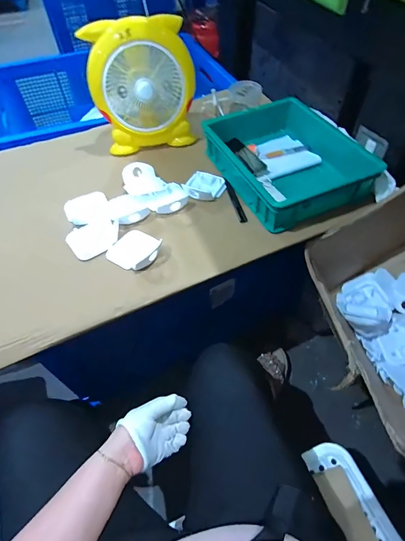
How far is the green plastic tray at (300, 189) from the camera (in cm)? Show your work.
Endpoints: (252, 213), (383, 161)
True span: about 32.4 cm
Span in pixels = sqrt((383 - 252)^2 + (213 - 161)^2) = 141 px
Focal length: about 320 px
Distance from the camera = focal length * true span / span in pixels = 320 * 32.4 / 141 = 73.5 cm
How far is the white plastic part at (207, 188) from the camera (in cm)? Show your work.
Endpoints: (182, 184), (223, 192)
True span: about 9.5 cm
Span in pixels = sqrt((223 - 182)^2 + (192 - 184)^2) = 42 px
Distance from the camera = focal length * true span / span in pixels = 320 * 9.5 / 42 = 72.4 cm
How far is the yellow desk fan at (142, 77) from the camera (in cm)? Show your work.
Endpoints: (126, 16), (156, 145)
True span: about 31.1 cm
Span in pixels = sqrt((156 - 126)^2 + (145 - 16)^2) = 132 px
Distance from the camera = focal length * true span / span in pixels = 320 * 31.1 / 132 = 75.4 cm
